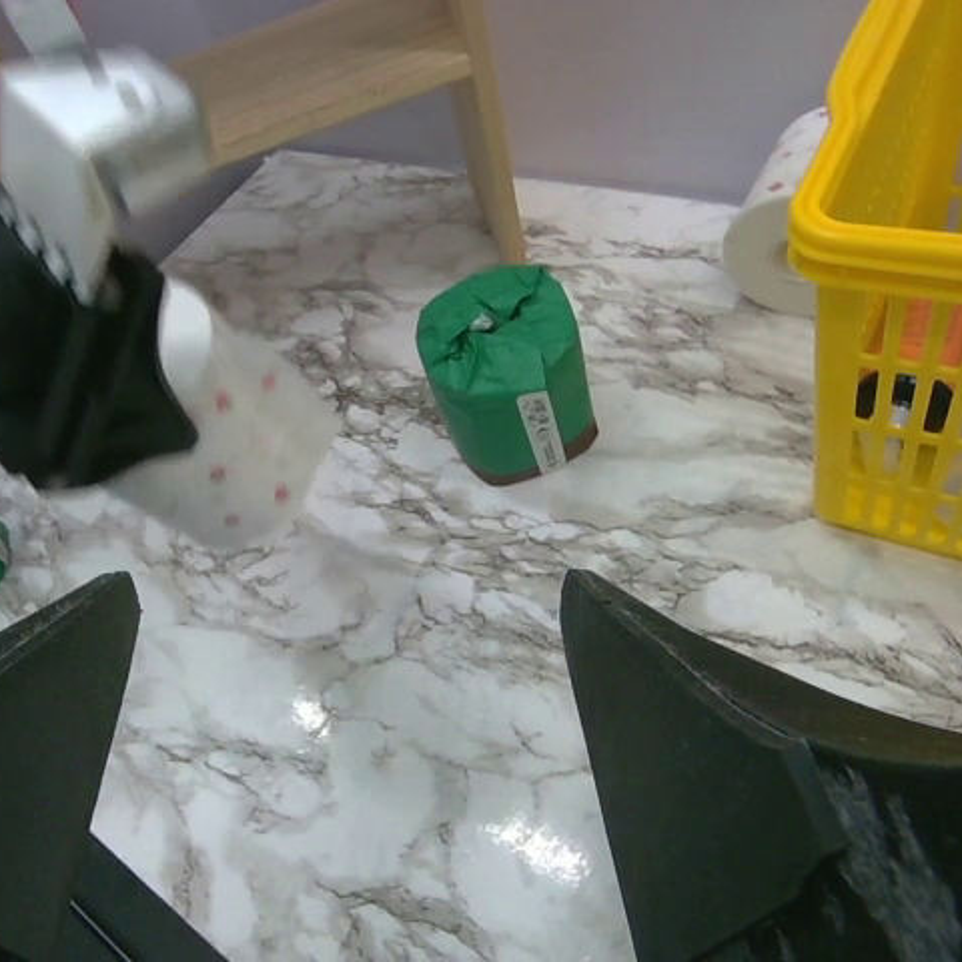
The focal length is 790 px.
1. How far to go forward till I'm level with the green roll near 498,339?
Roughly 30.8 centimetres ahead of the tips.
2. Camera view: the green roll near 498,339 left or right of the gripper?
The answer is right.
